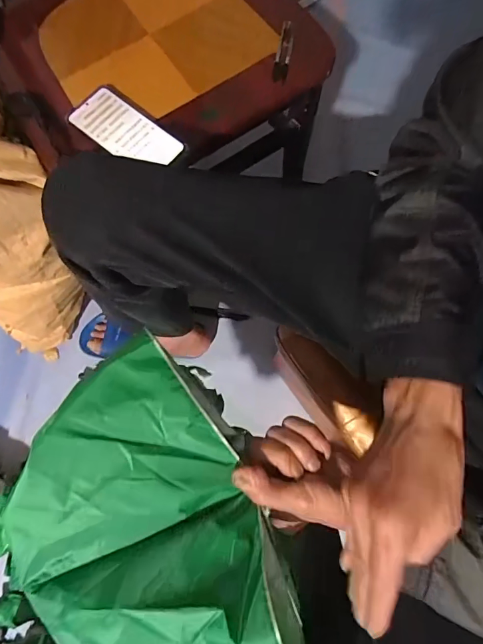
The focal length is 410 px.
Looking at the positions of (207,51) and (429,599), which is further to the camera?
(207,51)

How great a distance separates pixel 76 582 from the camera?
323 mm

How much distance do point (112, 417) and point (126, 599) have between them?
0.14 metres

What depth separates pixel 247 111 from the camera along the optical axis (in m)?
0.57

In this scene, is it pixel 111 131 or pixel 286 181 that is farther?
pixel 111 131

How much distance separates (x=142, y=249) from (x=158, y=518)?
23.9cm

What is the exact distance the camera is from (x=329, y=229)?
40.8 centimetres

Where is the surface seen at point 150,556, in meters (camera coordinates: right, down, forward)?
(-0.074, 0.190, 0.331)

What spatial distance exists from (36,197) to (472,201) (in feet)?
1.64

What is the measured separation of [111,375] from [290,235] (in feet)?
0.71

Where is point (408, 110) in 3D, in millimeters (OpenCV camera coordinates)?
(436, -554, 1067)

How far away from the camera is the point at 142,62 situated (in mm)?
578

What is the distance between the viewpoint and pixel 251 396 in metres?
0.87

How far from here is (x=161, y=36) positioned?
579 millimetres

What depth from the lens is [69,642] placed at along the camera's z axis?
1.045 feet

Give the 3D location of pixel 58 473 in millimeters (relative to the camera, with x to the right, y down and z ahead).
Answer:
(-146, 121, 326)

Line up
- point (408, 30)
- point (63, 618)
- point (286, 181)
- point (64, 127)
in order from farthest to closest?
point (408, 30)
point (64, 127)
point (286, 181)
point (63, 618)

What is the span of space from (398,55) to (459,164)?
101.9 centimetres

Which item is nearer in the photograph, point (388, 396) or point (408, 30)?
point (388, 396)

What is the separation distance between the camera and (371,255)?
398mm

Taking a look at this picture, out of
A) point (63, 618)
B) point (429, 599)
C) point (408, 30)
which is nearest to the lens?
point (63, 618)

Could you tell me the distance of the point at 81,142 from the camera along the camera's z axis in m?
0.54

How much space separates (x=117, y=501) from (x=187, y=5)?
0.73 meters
